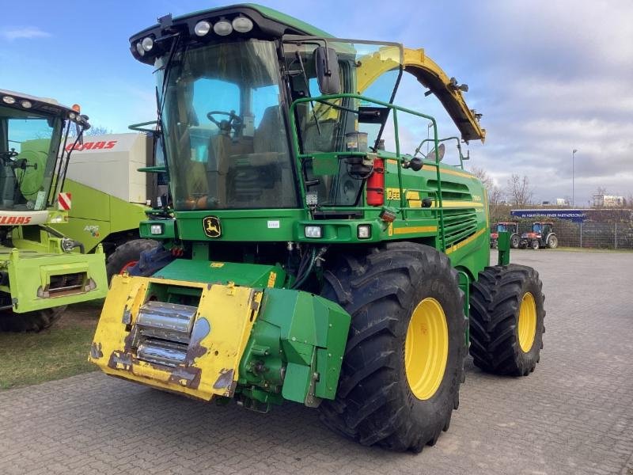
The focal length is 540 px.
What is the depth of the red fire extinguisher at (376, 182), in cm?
393.9
